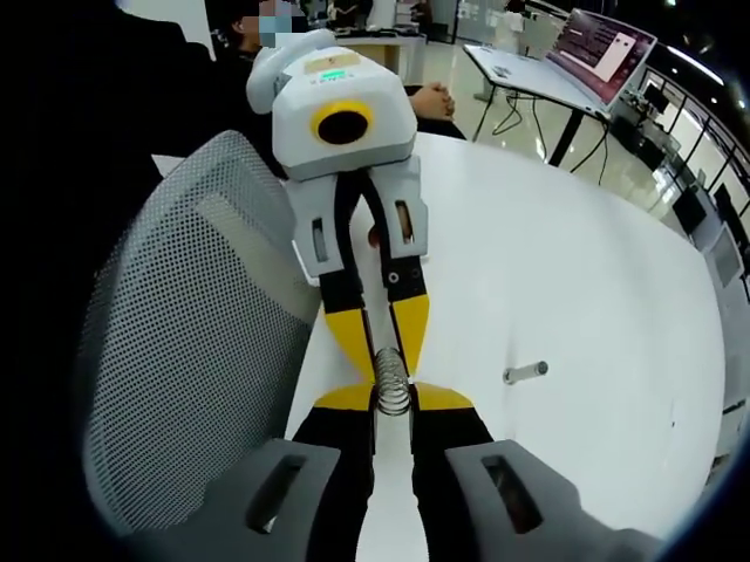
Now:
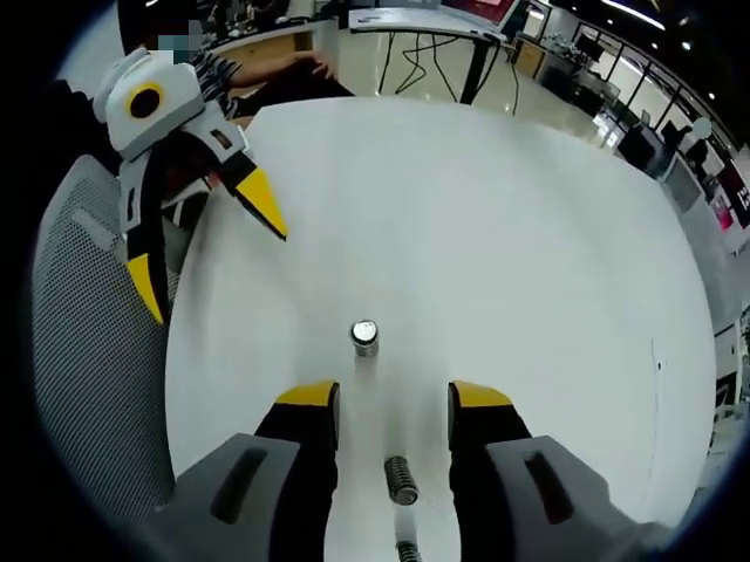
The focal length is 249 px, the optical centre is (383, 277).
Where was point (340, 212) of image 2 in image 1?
[492, 265]
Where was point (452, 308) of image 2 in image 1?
[562, 358]
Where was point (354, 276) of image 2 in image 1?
[504, 324]
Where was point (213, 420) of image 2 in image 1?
hidden
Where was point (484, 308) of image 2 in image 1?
[579, 360]
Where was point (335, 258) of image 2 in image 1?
[490, 305]
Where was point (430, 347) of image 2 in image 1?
[546, 384]
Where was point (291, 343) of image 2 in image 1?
[453, 371]
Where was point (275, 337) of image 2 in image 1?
[440, 365]
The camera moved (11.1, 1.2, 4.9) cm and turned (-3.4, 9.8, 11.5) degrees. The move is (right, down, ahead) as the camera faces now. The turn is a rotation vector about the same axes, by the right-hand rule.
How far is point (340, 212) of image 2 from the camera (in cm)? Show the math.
Same point in image 1: (492, 265)
Lens distortion: too large to triangulate
Depth by eye ≈ 22.7 cm
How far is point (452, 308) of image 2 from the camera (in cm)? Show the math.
Same point in image 1: (562, 358)
Lens distortion: too large to triangulate
Depth by eye ≈ 19.1 cm
